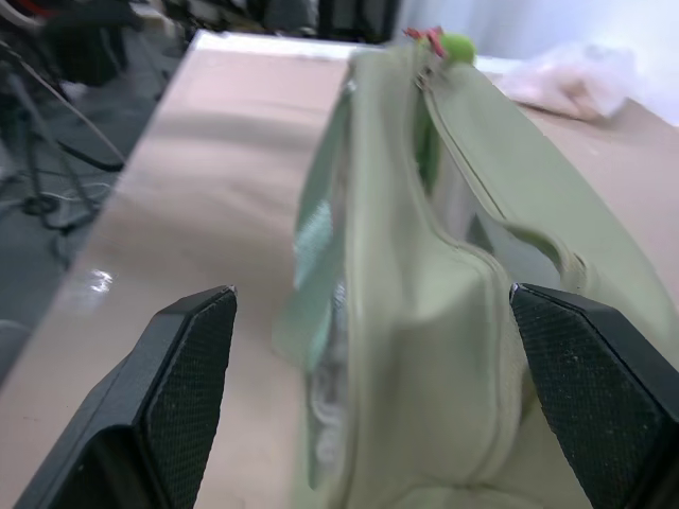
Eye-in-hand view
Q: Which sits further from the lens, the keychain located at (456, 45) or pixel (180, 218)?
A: pixel (180, 218)
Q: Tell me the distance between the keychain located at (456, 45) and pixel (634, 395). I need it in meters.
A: 0.200 m
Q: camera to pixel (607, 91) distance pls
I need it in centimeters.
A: 58.4 cm
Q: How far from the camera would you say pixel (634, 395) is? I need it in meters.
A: 0.063 m
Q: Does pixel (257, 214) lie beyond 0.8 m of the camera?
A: no
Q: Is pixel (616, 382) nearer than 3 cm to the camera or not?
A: no
